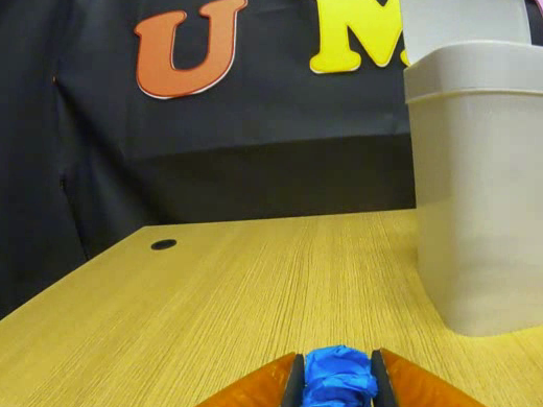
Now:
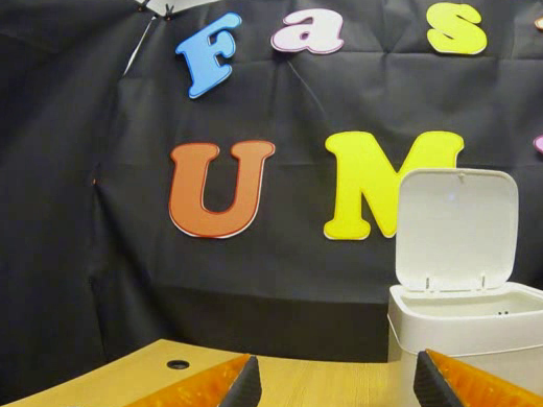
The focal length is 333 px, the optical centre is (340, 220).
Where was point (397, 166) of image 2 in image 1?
[382, 0]
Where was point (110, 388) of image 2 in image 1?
[93, 283]
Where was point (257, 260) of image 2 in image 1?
[238, 108]
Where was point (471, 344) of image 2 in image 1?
[526, 80]
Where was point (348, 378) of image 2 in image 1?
[358, 227]
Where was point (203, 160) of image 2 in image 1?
[169, 26]
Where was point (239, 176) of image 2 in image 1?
[211, 32]
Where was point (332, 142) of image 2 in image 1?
out of view
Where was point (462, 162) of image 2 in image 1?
hidden
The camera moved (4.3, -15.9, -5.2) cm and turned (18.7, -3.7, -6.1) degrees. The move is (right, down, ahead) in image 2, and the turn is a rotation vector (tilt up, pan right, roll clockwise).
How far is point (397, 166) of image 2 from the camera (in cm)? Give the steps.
In image 1: (382, 0)
Lens distortion: too large to triangulate
Depth ≈ 75.7 cm
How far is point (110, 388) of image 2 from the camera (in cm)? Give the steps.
In image 1: (93, 283)
Lens distortion: too large to triangulate
Depth ≈ 42.5 cm
